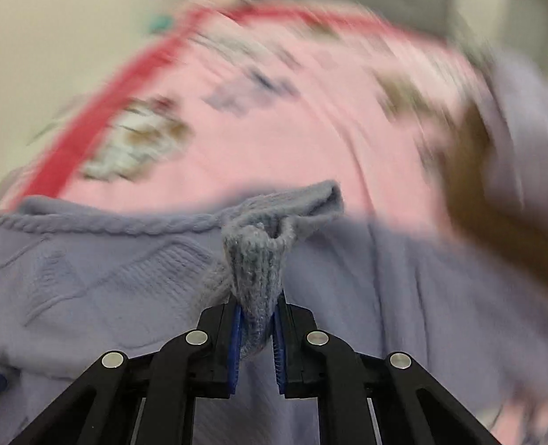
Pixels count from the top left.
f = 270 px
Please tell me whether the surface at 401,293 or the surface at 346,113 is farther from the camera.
the surface at 346,113
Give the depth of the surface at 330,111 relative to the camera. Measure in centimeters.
44.8 cm
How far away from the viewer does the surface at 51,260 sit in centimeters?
22.7 cm
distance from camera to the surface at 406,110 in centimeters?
47.1 cm
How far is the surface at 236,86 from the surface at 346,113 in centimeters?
22.8 cm
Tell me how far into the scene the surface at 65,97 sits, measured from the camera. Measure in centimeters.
63.8 cm
